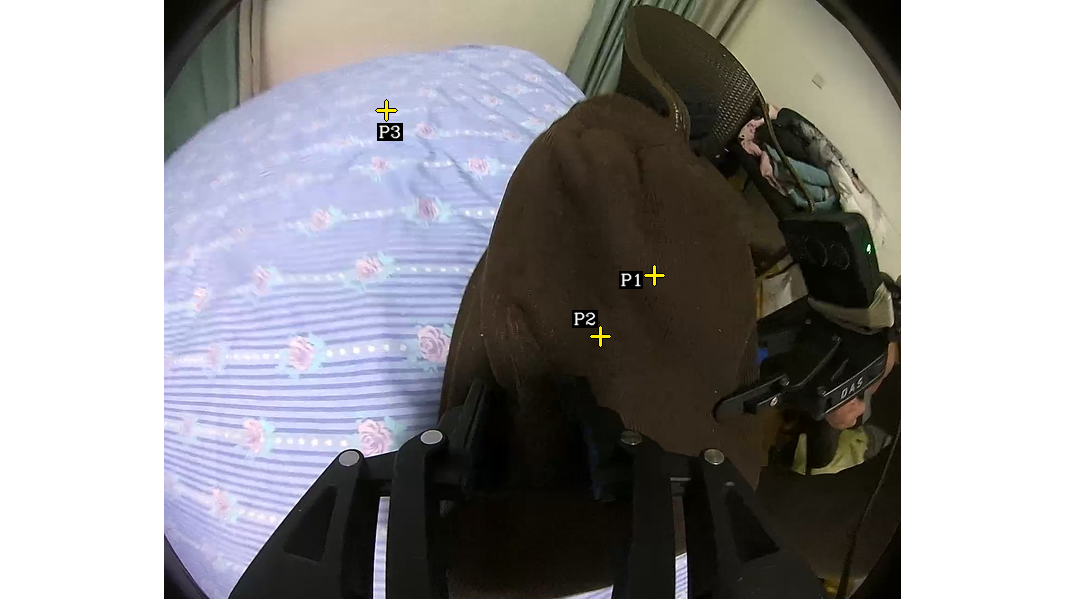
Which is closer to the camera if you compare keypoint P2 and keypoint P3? keypoint P2
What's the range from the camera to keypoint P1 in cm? 13.4
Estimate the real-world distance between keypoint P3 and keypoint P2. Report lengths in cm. 29.7
